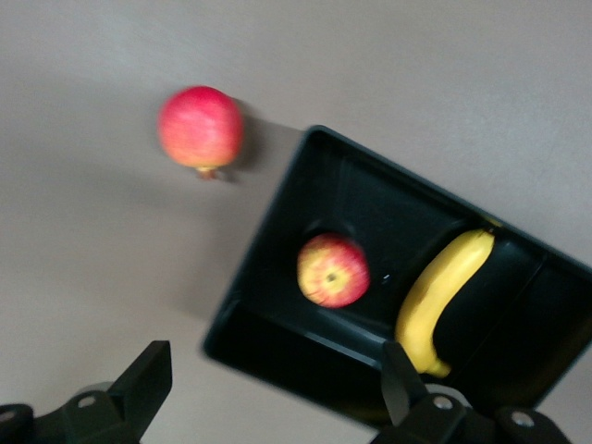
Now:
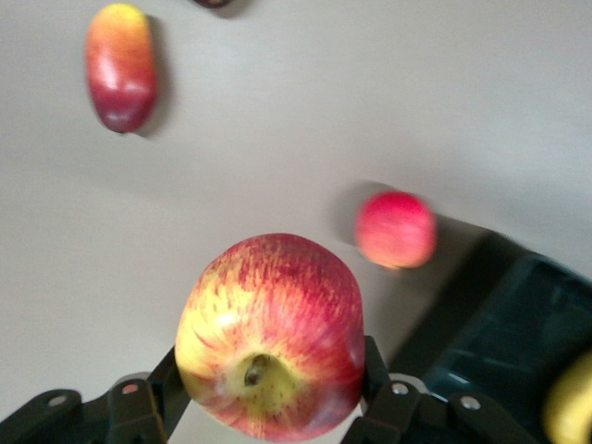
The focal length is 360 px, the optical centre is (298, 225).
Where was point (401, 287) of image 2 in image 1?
[239, 205]
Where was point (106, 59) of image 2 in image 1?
out of view
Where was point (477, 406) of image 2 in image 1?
on the gripper
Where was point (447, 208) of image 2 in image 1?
[270, 113]
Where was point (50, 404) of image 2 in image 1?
on the gripper
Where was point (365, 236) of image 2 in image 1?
[163, 130]
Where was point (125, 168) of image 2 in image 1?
out of view
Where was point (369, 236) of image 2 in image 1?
[168, 132]
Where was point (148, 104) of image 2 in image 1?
out of view
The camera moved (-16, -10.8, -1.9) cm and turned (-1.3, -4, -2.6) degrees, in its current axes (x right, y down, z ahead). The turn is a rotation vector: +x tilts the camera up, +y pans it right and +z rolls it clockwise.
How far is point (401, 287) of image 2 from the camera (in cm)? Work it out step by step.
Same point in image 1: (239, 205)
Lens distortion: small
Corrected for the turn = (239, 205) rotated by (1.3, 4, 2.6) degrees = (266, 195)
Shift in x = 266 - 401 = -135 px
Pixels from centre = 266 - 298 = -32 px
Depth = (focal length * move right - pixels from centre * move ahead) / shift = (360 * (-16) - (-32) * (-1.9)) / (-135) = (-5760 - 60.8) / (-135) = -5820.8 / (-135) = 43.1 cm
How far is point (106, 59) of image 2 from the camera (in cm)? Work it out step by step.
Same point in image 1: out of view, so can't triangulate
Estimated depth: about 33.5 cm
